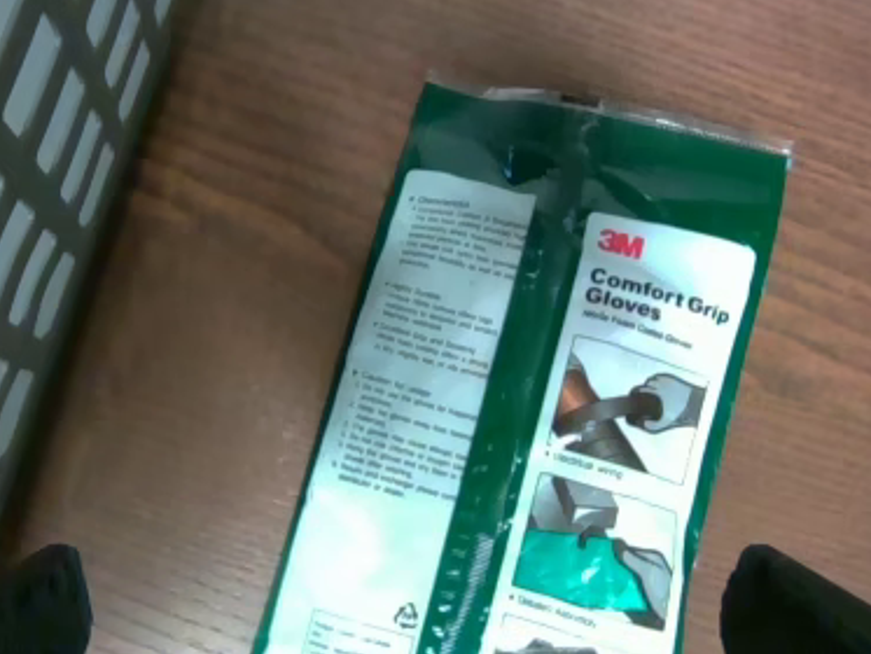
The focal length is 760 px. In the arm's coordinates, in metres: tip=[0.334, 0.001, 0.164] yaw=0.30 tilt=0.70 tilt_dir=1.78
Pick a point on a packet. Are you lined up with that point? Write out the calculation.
Packet: pixel (484, 575)
Spot straight below the gripper: (356, 538)
Gap right in the picture: about 0.042 m
Gap up in the picture: about -0.011 m
Picture right, in the arm's axes = (cos(yaw), sin(yaw)) = (cos(0.30), sin(0.30)) = (0.955, 0.296)
Picture up, in the arm's axes = (-sin(yaw), cos(yaw)) = (-0.296, 0.955)
Move = gap right * picture right + gap up * picture up = 0.042 * (0.955, 0.296) + (-0.011) * (-0.296, 0.955) = (0.043, 0.002) m
Goal = tip + move = (0.334, 0.001) + (0.043, 0.002) = (0.377, 0.003) m
Length of the move = sqrt(0.043^2 + 0.002^2) = 0.043 m
Lined up (within 0.02 m)? 0.043 >= 0.02, so no
